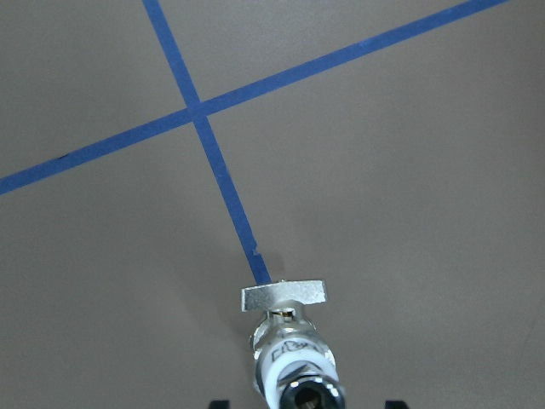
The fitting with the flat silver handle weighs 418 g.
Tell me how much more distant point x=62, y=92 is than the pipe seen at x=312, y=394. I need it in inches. 3.8
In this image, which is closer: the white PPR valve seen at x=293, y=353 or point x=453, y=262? white PPR valve seen at x=293, y=353
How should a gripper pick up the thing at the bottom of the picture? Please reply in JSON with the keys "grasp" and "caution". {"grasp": "close the fingers around the sides of the round body", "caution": "avoid pushing on the flat handle, as it may turn"}
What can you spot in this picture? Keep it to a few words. Metal-and-white fitting, blue lines, grey surface, dark gripper tips
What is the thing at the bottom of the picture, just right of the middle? It looks like a small valve with a flat silver handle and a white body.
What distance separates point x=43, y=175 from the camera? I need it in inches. 10.2
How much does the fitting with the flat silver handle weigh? It weighs 418 g.
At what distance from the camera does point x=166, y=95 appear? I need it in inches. 10.4
